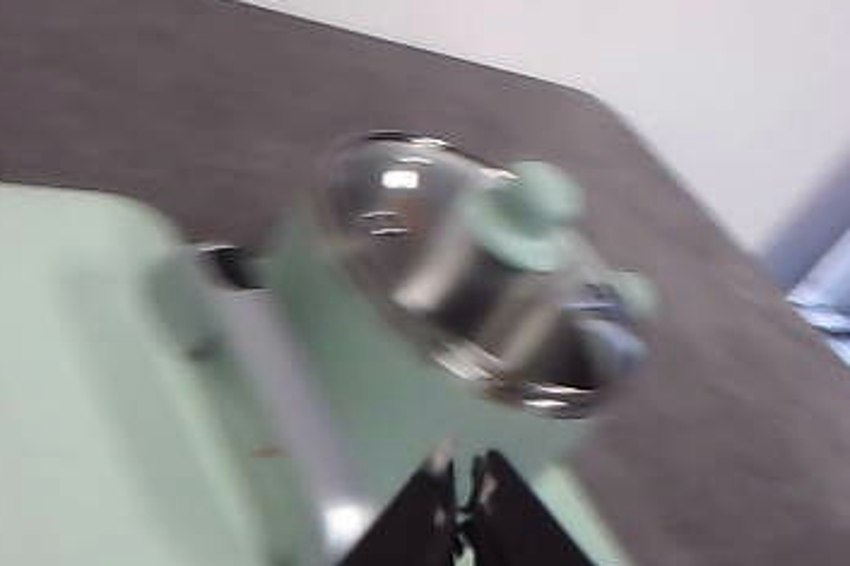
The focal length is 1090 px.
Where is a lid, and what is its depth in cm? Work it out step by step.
Position in the image: (470, 256)
Edges: (363, 134), (613, 385)
Apparent span = √((613 - 363)² + (385 - 134)²) = 354 px
Physical span ≈ 15.0 cm
Distance from the camera = focal length · physical span / apparent span = 1090 · 15.0 / 354 = 46.2 cm
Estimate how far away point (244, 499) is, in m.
0.349
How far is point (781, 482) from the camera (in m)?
0.766
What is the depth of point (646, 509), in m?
0.648
